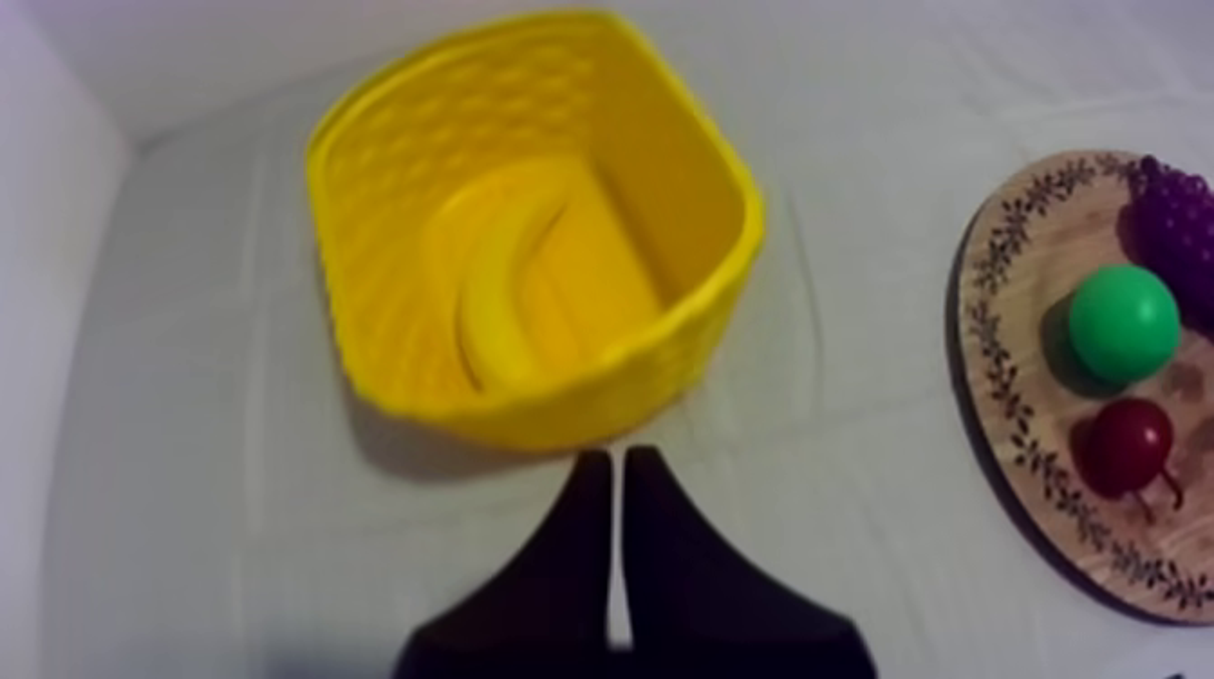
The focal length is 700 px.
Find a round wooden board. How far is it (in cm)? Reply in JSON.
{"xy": [1046, 230], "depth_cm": 38.4}
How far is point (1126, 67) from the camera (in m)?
0.466
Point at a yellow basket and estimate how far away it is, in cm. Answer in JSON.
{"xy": [537, 206], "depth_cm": 44.2}
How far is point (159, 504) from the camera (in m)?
0.379
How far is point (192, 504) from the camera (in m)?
0.376
